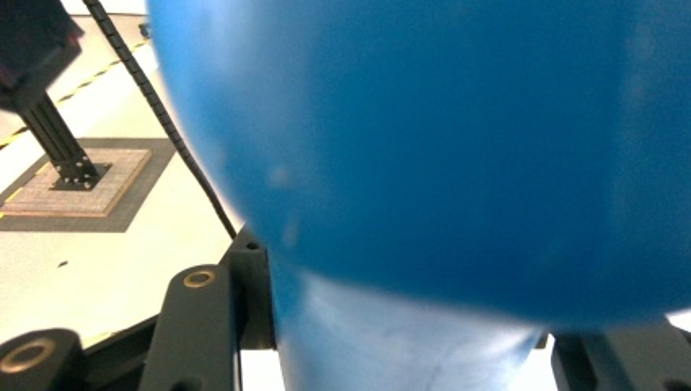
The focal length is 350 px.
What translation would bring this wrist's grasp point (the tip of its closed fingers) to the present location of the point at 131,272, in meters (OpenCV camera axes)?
(-0.357, 0.117, 0.463)

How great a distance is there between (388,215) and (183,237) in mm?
661

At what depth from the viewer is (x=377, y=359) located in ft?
0.231

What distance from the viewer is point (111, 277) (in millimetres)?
565

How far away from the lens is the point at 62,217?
2.179ft

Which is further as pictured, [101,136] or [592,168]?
[101,136]

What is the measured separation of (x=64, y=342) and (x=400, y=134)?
6.7 cm

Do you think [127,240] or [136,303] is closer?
[136,303]

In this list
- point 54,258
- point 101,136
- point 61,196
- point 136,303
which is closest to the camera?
point 136,303

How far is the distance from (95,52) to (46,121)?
544 mm

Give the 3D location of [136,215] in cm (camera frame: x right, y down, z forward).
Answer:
(-39.7, 3.7, 67.2)

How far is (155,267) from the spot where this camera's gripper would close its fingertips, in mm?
582

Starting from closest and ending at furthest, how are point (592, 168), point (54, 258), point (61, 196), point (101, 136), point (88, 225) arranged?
point (592, 168)
point (54, 258)
point (88, 225)
point (61, 196)
point (101, 136)

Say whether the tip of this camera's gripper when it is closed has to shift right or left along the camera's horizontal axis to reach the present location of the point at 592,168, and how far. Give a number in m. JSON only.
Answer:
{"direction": "right", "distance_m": 0.022}

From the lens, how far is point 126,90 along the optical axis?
103.7cm

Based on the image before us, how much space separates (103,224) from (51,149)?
8.52 inches

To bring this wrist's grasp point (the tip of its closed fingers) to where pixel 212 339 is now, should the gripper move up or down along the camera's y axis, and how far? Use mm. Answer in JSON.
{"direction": "down", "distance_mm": 17}

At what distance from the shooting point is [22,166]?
0.770m

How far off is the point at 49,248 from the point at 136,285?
19.7 centimetres

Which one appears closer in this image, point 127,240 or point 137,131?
point 127,240

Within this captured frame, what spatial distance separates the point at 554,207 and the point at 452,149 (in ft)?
0.054

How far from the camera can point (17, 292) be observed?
0.544 meters

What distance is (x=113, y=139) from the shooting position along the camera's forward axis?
2.813 ft

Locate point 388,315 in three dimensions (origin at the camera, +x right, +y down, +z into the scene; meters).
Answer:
(0.008, 0.021, 0.062)

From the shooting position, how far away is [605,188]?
0.045m

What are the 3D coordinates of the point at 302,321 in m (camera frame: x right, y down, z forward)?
(-0.009, 0.026, 0.074)

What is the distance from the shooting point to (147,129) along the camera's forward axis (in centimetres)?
89.1
